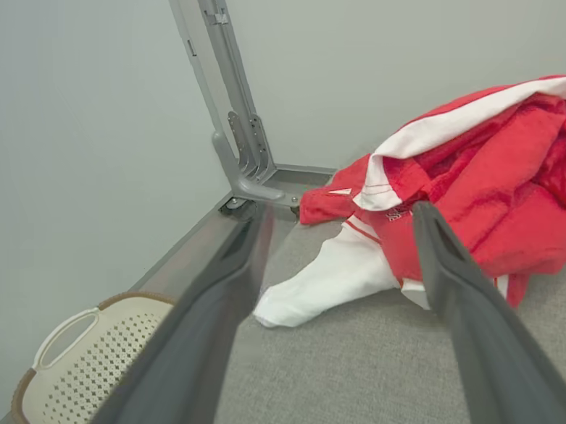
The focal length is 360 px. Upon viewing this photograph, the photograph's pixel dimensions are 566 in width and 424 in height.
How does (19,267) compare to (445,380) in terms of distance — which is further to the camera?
(19,267)

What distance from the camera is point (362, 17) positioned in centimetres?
67.9

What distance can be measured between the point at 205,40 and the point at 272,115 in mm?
239

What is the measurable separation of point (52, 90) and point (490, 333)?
0.677 m

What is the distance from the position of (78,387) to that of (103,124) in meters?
0.436

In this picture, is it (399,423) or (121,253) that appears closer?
(399,423)

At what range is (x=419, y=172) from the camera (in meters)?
0.226

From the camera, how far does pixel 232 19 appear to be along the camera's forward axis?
82.0 cm

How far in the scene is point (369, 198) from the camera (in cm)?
22.7

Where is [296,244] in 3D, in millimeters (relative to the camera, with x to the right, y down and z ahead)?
(13, 32, 352)

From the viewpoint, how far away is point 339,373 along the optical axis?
0.772 feet

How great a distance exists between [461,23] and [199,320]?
28.81 inches

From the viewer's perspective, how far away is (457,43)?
62.1 cm

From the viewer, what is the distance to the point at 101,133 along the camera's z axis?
0.652 meters

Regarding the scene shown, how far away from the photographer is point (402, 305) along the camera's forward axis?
25.4 centimetres

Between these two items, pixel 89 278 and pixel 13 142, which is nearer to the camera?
pixel 13 142

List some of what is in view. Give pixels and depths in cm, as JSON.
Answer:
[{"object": "pale wall", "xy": [410, 17], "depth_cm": 63.4}, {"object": "white perforated basket", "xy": [84, 372], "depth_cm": 60.8}]

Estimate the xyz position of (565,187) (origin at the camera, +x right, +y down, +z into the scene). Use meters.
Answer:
(0.185, -0.015, 0.207)
